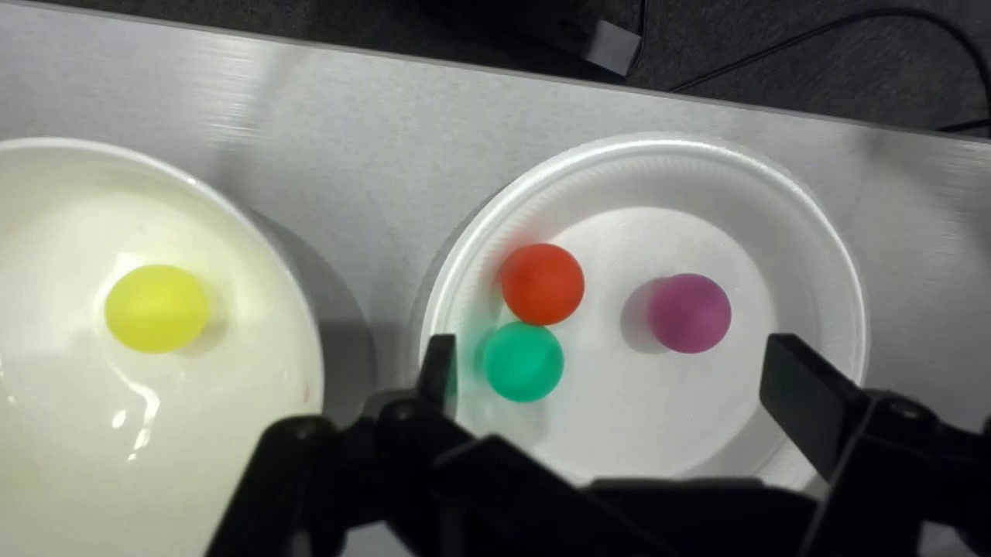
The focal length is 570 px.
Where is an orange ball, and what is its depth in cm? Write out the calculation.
Pixel: (542, 284)
Endpoints: (499, 284), (584, 284)
Apparent span = 584 - 499 = 85 px
Physical span: about 4.2 cm
Depth = focal length * physical span / apparent span = 570 * 4.2 / 85 = 28.2 cm
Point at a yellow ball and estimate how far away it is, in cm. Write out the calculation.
Pixel: (156, 309)
Endpoints: (157, 265), (157, 353)
Apparent span = 353 - 265 = 88 px
Physical span: about 3.9 cm
Depth = focal length * physical span / apparent span = 570 * 3.9 / 88 = 25.3 cm
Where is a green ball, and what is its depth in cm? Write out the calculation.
Pixel: (523, 362)
Endpoints: (478, 362), (564, 362)
Apparent span = 564 - 478 = 86 px
Physical span: about 4.3 cm
Depth = focal length * physical span / apparent span = 570 * 4.3 / 86 = 28.5 cm
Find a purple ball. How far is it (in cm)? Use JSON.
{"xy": [689, 313], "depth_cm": 27.7}
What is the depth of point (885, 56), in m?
0.953
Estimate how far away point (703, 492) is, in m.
0.094
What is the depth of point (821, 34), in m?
0.937
